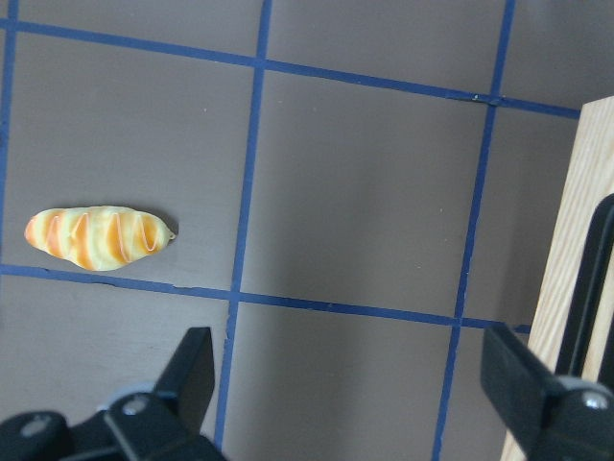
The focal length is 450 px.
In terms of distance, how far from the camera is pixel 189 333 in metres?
0.14

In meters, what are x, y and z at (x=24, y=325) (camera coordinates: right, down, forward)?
(-0.299, 0.099, 0.460)

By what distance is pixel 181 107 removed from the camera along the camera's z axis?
0.45m

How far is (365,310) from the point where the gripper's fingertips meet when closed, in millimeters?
328

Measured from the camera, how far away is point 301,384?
0.48 meters

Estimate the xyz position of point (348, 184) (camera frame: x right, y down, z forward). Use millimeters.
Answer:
(35, -46, 467)

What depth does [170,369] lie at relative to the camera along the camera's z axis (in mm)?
116

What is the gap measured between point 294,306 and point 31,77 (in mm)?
347

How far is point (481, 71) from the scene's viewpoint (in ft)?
1.52

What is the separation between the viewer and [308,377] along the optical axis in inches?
19.08

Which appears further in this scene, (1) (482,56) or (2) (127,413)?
(1) (482,56)

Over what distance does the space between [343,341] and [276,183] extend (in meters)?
0.18

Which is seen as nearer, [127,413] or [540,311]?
[127,413]

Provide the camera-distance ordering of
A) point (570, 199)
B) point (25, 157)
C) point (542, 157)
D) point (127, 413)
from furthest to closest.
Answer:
point (542, 157)
point (25, 157)
point (570, 199)
point (127, 413)

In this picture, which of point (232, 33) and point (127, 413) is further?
point (232, 33)

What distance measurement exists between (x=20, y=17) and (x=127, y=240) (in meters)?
0.24

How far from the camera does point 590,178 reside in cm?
37.5

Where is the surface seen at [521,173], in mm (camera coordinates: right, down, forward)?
(220, -59, 477)

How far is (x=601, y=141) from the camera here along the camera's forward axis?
1.225 ft

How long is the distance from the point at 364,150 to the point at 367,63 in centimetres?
8.7

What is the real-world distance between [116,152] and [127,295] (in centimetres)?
14.6

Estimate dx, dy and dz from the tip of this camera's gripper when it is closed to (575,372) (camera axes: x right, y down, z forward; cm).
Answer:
(16.4, 5.8, 14.3)

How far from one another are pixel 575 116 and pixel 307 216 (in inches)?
11.94

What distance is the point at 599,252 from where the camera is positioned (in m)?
0.29

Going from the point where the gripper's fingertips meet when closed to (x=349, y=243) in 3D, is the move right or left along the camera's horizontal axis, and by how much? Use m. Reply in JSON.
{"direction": "right", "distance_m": 0.025}

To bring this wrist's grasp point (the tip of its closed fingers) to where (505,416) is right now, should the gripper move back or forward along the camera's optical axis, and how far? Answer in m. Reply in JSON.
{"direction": "back", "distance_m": 0.032}

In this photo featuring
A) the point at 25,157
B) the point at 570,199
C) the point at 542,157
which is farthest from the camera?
the point at 542,157
